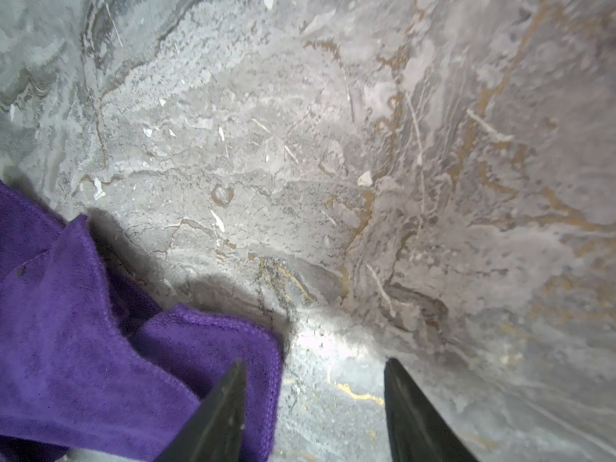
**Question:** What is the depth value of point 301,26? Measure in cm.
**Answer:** 10.9 centimetres

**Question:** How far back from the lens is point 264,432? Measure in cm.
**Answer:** 13.4 centimetres

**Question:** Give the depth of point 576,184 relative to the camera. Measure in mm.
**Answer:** 79 millimetres

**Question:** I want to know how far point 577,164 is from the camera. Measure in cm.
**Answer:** 7.9 centimetres

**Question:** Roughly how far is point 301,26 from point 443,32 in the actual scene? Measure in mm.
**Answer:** 57 millimetres

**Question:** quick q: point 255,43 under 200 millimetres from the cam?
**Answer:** yes

